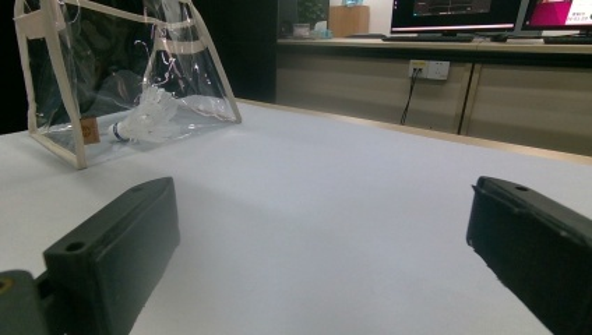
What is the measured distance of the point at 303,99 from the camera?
1.741 m

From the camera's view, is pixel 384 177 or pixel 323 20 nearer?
pixel 384 177

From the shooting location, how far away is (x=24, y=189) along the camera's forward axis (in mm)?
310

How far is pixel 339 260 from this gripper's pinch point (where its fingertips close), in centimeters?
11.7

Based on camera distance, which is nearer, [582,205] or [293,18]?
[582,205]

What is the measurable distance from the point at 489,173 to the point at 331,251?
0.222 m

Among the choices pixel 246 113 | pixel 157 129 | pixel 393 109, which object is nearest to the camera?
pixel 157 129

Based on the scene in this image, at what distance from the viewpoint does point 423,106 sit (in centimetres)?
137.3

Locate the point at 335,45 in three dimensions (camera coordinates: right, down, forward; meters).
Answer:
(0.199, -0.600, 1.493)

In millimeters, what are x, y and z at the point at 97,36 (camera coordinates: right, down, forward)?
(-236, -155, 358)

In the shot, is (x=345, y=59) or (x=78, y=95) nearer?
(x=78, y=95)

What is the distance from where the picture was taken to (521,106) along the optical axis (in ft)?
3.827

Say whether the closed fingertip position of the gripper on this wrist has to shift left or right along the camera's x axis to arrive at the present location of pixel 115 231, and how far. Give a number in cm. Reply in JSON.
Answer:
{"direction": "left", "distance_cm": 4.3}

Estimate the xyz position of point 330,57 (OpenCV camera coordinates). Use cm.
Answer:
(17.9, -56.4, 156.5)

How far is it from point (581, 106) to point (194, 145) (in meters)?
1.334

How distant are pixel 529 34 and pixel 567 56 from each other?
34.7cm

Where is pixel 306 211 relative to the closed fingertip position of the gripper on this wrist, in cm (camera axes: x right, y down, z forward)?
(0.1, 3.3, 15.6)

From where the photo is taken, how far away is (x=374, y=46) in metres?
1.390

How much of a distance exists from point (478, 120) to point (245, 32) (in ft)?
3.347

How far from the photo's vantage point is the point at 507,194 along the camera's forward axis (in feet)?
0.245

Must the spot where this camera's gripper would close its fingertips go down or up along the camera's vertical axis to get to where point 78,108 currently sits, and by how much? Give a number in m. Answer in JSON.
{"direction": "up", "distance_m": 0.073}

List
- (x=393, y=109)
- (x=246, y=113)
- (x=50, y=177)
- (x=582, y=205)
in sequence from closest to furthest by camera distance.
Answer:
(x=582, y=205), (x=50, y=177), (x=246, y=113), (x=393, y=109)

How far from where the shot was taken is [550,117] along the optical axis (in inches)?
44.30

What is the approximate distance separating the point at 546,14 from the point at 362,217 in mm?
1591

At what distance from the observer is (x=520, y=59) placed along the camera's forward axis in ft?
3.685

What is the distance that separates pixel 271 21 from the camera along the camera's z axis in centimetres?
121.0

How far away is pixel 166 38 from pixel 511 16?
1.508 m
